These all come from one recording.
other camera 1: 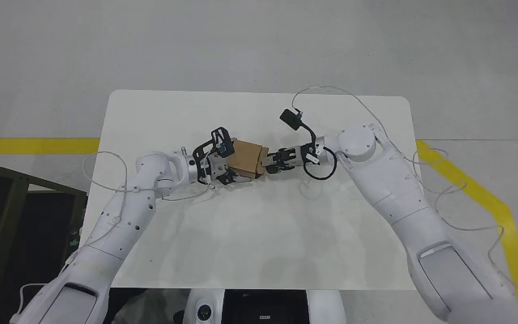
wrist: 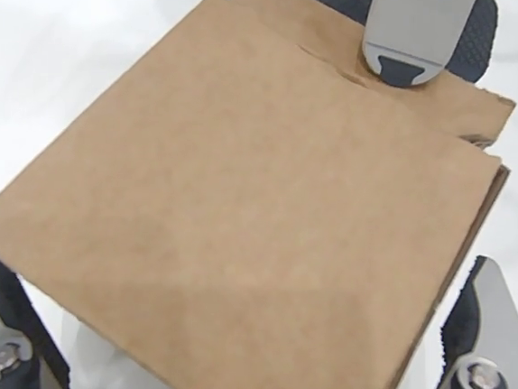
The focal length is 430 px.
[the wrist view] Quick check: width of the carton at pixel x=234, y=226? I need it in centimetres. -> around 8.6 cm
